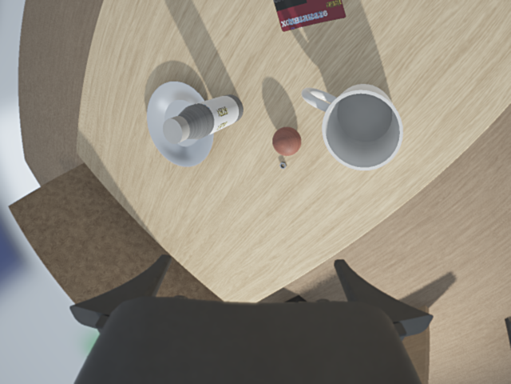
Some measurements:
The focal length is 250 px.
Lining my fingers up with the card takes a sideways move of 6.6 cm right.
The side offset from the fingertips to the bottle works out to 6.1 cm left.
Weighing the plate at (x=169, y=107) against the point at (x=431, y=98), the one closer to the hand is the point at (x=431, y=98).
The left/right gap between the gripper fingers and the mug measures 13.2 cm right.
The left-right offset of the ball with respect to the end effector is 4.0 cm right.
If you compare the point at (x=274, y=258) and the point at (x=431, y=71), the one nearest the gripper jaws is the point at (x=431, y=71).
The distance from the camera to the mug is 29.7 cm.
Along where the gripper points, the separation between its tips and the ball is 22.7 cm.
